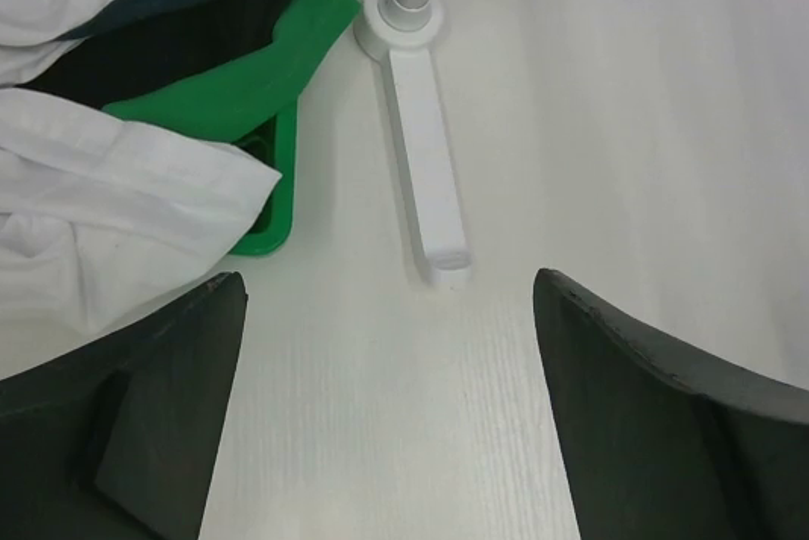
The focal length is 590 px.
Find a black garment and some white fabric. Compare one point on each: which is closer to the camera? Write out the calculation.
Black garment: pixel (124, 64), depth ≈ 31.0 cm
White fabric: pixel (40, 208), depth ≈ 27.9 cm
Compare the depths: 27.9 < 31.0
Closer to the camera: white fabric
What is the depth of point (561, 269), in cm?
39.7
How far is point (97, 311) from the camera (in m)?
0.29
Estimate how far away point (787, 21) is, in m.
0.48
